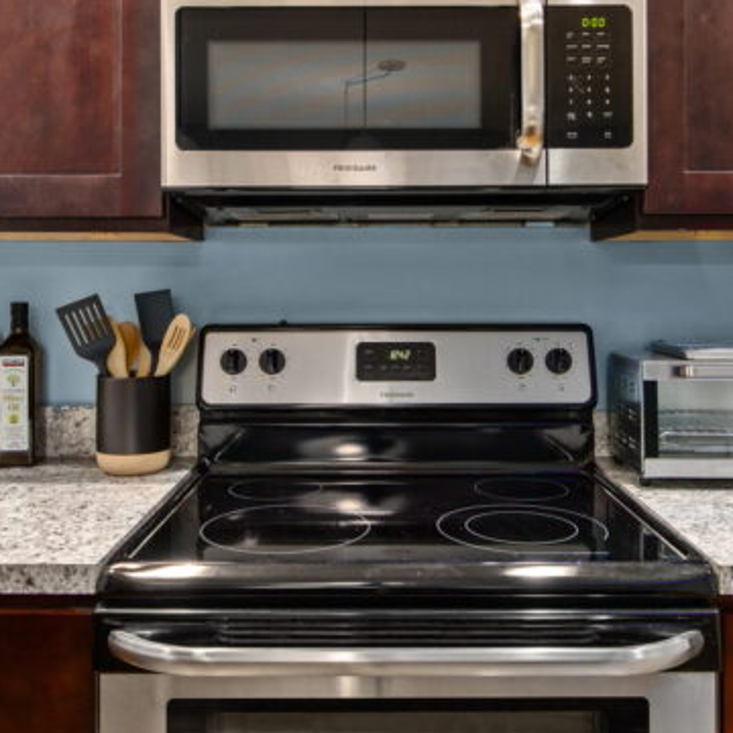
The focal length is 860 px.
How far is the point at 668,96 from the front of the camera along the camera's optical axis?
1356 millimetres

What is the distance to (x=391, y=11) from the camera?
1321mm

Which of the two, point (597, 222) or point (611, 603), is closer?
point (611, 603)

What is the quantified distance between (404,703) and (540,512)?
416mm

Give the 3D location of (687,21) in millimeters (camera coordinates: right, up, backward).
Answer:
(520, 560, -1348)

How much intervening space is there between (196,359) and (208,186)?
1.54 ft

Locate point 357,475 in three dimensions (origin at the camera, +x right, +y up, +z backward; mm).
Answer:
(-17, -203, -1630)

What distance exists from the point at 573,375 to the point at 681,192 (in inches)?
16.5

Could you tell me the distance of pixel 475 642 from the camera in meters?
1.08

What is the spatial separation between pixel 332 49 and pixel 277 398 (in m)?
0.65

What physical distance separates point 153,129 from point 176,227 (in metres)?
0.18

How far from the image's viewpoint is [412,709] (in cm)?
109

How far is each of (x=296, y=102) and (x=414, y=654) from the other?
84cm

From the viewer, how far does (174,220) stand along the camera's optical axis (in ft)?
4.81

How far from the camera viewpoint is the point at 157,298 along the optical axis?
1.70 meters

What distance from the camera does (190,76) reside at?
1.33 metres

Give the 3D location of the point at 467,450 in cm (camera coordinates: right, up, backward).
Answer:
(19, -16, -165)

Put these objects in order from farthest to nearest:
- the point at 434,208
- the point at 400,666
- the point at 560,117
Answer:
the point at 434,208
the point at 560,117
the point at 400,666

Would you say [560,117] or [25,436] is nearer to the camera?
[560,117]

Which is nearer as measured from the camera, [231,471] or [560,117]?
[560,117]

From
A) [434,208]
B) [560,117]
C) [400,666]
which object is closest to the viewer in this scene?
[400,666]

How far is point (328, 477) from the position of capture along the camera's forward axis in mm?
1628

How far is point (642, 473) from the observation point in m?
1.47
